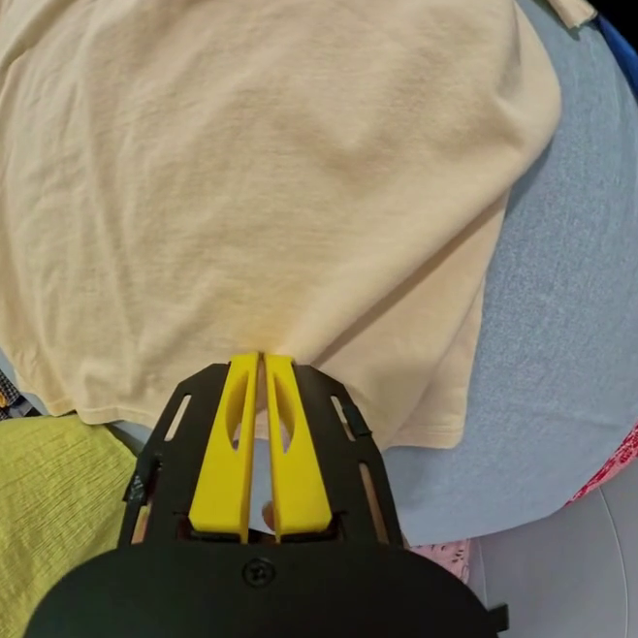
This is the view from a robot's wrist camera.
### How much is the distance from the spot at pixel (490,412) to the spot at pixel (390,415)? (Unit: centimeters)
10.4 cm

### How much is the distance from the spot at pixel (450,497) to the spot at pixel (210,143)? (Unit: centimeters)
44.1 cm

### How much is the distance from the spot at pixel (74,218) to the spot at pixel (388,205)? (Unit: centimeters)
25.2 cm

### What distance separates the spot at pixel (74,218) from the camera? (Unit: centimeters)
16.7 cm

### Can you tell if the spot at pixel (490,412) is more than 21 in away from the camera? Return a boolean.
False

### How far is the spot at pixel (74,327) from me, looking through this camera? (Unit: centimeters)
21.6 cm

